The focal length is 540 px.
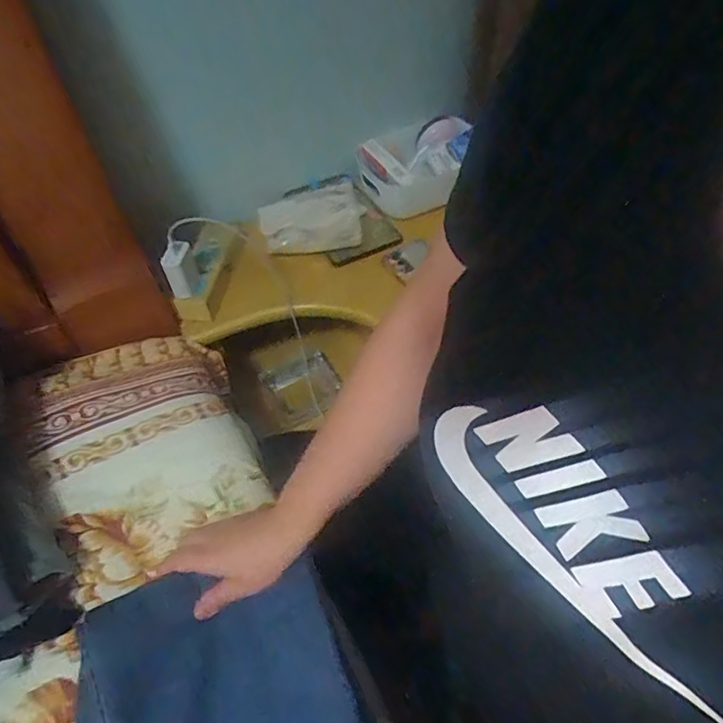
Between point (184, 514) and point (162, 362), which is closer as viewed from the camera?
point (184, 514)

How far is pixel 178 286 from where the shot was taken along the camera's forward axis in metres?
0.731

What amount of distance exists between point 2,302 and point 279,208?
0.381m

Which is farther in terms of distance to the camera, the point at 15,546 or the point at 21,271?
the point at 21,271

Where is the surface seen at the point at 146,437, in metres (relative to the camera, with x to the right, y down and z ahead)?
(-0.229, 0.081, 0.570)

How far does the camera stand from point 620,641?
0.611 feet

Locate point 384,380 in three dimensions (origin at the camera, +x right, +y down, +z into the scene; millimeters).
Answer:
(18, 15, 411)

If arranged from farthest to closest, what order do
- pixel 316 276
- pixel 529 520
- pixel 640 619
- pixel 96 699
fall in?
pixel 316 276, pixel 96 699, pixel 529 520, pixel 640 619

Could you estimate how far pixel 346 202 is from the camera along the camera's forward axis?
80.3 cm

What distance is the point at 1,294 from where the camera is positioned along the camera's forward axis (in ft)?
1.869

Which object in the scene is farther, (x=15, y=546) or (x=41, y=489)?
(x=41, y=489)

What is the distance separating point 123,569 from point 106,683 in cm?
9.2

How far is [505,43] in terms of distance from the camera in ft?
2.771

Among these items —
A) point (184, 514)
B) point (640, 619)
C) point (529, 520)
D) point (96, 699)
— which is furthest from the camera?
point (184, 514)

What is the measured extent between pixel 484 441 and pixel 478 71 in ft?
2.566

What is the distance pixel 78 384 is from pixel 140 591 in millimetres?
259

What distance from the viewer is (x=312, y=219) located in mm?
799

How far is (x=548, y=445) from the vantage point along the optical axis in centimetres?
22.6

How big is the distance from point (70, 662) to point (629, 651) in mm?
457

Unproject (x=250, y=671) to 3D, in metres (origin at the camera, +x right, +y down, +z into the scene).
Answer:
(-0.091, 0.254, 0.439)

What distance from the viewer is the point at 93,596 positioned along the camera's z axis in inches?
18.89

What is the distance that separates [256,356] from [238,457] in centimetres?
33.0

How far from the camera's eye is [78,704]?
43.0cm
